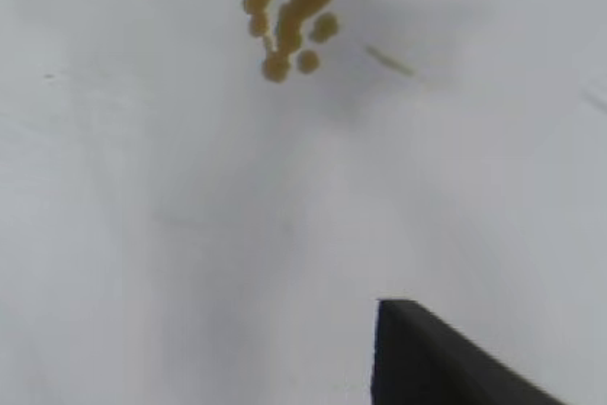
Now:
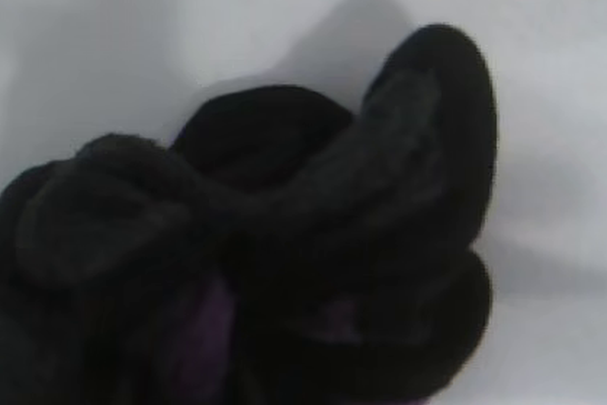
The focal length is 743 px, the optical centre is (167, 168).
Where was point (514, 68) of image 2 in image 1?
out of view
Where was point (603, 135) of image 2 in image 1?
out of view
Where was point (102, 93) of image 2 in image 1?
out of view
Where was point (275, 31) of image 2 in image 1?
out of view
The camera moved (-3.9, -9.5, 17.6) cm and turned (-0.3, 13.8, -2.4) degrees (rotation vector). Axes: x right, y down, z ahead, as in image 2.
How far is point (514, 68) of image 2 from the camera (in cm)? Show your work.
Match in image 1: out of view, so can't triangulate
Depth by eye ≈ 11.6 cm
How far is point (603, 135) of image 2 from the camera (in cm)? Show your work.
Match in image 1: out of view, so can't triangulate
Depth by eye ≈ 11.3 cm
